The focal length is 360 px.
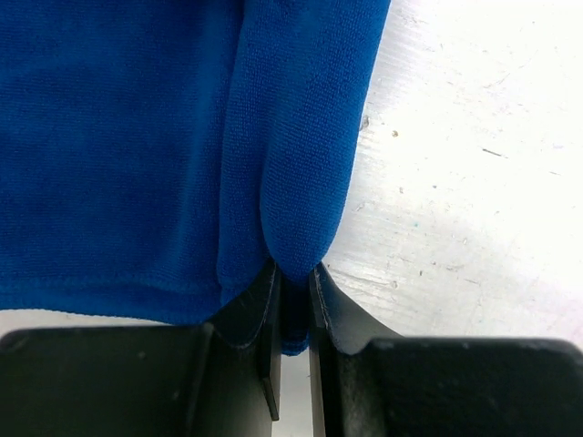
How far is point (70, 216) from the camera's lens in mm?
158

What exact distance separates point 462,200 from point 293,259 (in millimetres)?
93

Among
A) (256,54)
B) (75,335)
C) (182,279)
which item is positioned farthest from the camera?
(182,279)

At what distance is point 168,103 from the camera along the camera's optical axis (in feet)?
0.503

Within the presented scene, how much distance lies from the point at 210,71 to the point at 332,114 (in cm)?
5.8

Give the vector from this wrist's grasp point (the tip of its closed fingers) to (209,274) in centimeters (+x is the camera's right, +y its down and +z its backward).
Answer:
(-3.8, 0.4, -0.8)

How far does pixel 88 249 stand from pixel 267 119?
10.0 cm

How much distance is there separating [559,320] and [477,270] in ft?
0.182

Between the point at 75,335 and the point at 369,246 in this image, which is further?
the point at 369,246

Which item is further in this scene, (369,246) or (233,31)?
(369,246)

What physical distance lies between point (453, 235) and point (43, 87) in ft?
0.640

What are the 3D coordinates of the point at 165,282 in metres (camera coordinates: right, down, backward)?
(-0.060, 0.026, -0.160)

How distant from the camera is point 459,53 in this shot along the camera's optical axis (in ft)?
0.529

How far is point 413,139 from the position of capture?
166 mm

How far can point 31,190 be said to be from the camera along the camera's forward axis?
155mm

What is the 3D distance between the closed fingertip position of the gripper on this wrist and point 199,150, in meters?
0.064

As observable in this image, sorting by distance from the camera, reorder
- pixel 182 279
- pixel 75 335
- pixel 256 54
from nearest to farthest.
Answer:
pixel 75 335 < pixel 256 54 < pixel 182 279

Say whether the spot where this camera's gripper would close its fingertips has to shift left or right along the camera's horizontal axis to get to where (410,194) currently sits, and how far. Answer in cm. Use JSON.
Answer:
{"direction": "right", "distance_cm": 5.4}

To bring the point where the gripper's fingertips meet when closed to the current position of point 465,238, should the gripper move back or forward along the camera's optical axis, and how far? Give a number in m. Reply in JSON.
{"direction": "forward", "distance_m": 0.026}

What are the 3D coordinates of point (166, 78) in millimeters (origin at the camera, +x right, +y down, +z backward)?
(-57, -62, -152)

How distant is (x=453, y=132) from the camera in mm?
166

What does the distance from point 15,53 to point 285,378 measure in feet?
0.612

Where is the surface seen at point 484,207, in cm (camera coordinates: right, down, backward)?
(9.0, -0.8, -17.3)

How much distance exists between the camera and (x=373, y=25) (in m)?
0.131

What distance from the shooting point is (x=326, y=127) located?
127 mm

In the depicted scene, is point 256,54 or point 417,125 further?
point 417,125

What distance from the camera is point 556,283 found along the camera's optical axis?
18.2 cm
